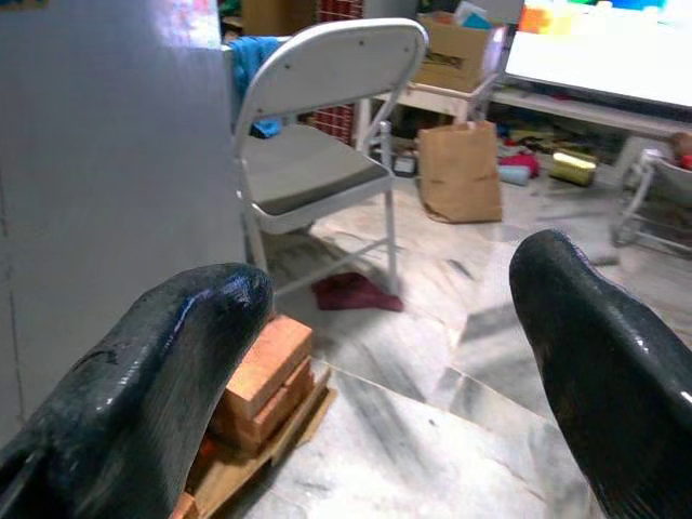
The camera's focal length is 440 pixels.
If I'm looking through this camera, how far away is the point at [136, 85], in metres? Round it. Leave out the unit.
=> 0.45
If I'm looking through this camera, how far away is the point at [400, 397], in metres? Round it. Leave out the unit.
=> 1.02
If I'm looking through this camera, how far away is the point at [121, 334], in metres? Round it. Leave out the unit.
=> 0.07
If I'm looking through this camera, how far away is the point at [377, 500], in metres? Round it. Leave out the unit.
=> 0.83
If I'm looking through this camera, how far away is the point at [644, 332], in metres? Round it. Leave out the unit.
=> 0.06
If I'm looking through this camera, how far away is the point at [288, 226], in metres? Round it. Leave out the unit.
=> 0.91
